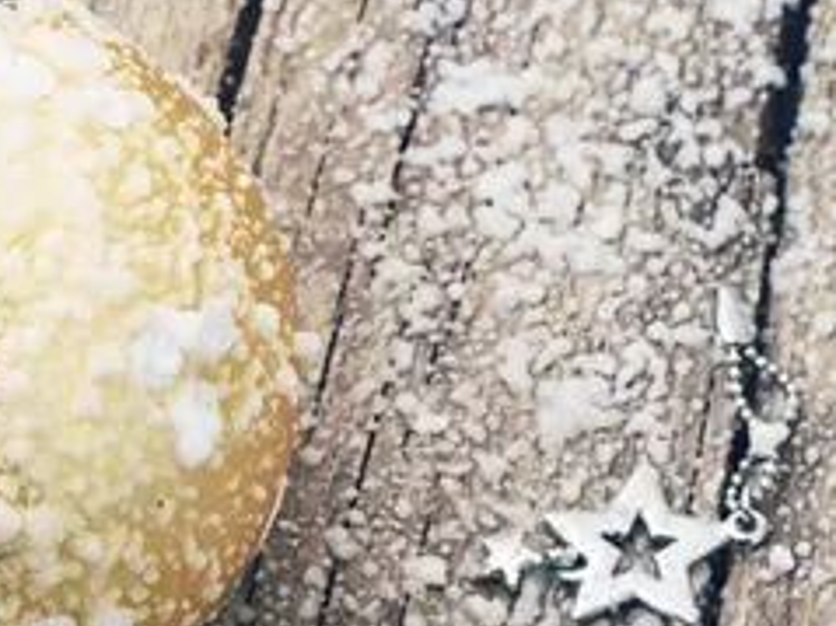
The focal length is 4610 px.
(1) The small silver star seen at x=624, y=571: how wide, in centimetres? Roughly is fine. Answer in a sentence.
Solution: The small silver star seen at x=624, y=571 is roughly 2cm across.
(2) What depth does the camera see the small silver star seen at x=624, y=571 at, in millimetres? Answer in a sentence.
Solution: The distance between the lens and the small silver star seen at x=624, y=571 is 472mm.
